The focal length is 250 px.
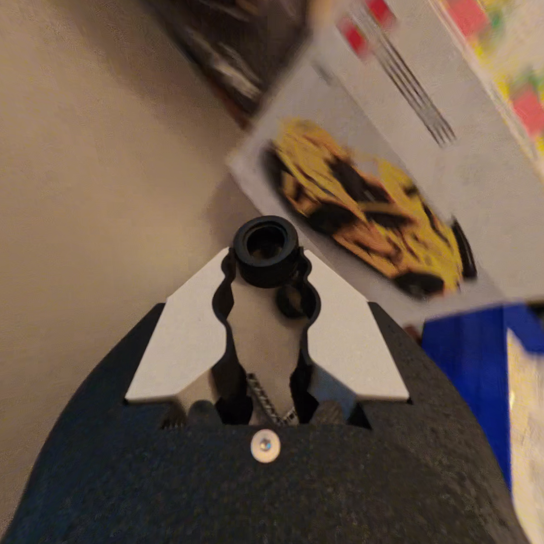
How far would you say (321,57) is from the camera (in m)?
0.180

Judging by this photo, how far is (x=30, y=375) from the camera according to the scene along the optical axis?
0.145m

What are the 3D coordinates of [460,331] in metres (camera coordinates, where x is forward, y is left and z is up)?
(0.317, -0.243, -0.077)

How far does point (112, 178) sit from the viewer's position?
209mm

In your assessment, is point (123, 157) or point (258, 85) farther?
point (258, 85)

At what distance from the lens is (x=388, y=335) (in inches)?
3.14

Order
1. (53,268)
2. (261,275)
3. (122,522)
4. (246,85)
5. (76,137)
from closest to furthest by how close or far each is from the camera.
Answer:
(122,522)
(261,275)
(53,268)
(76,137)
(246,85)

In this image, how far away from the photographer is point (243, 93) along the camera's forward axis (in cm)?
30.4

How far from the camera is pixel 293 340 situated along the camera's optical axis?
24.9 centimetres

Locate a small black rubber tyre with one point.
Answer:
(264,254)

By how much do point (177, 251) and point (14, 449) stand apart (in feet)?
0.509

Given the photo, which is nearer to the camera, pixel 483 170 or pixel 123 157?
pixel 483 170

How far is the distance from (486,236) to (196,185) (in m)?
0.257

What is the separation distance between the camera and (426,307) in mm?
254

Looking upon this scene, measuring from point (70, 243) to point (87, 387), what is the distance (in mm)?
160

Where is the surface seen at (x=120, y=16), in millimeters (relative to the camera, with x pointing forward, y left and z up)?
(267, 163, 273)

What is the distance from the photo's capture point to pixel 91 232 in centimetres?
18.7

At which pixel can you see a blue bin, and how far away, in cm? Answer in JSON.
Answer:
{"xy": [471, 380], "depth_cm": 26.2}
